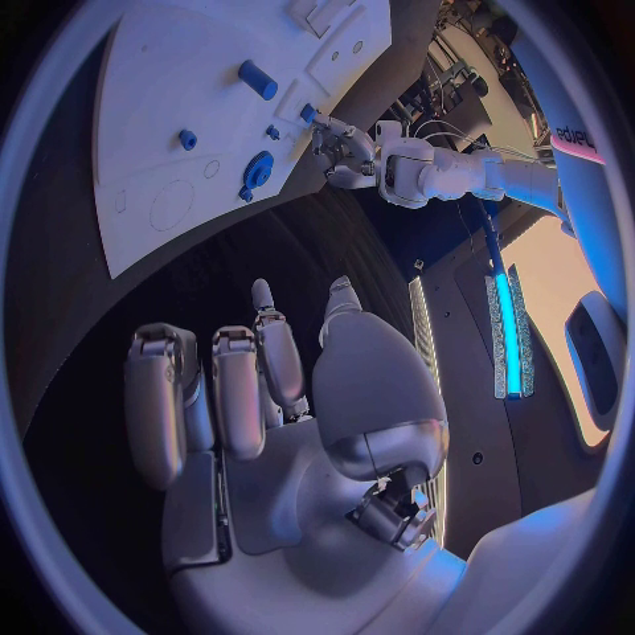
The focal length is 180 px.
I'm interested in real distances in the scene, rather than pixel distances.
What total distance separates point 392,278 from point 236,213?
7.519ft

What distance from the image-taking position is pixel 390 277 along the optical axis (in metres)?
2.23

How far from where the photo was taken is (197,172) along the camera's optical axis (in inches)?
6.32

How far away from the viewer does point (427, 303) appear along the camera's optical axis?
2.46 metres

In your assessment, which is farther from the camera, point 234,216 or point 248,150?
point 234,216

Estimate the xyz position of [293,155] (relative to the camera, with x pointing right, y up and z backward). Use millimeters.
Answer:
(-42, 277, -320)

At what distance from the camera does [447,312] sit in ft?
6.74

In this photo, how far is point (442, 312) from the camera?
6.990 feet

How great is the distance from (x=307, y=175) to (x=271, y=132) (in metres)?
0.37

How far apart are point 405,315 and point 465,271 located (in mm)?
1192

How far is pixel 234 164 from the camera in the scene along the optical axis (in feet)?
0.68

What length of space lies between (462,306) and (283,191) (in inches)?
99.37

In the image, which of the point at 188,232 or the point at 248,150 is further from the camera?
the point at 188,232

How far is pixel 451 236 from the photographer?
2445 millimetres

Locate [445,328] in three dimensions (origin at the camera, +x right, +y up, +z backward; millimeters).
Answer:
(1744, -121, -1968)

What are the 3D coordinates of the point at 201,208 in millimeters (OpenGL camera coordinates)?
(-167, 131, -218)

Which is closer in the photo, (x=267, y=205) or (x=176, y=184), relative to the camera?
(x=176, y=184)

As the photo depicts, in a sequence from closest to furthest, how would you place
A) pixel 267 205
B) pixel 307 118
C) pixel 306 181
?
pixel 307 118
pixel 267 205
pixel 306 181

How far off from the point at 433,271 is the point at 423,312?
2.664ft

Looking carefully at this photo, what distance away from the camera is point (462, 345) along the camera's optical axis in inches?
64.75

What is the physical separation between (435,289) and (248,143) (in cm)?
307.5

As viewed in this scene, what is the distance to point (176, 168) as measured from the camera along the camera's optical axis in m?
0.13

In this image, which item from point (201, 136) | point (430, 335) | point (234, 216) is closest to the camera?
point (201, 136)
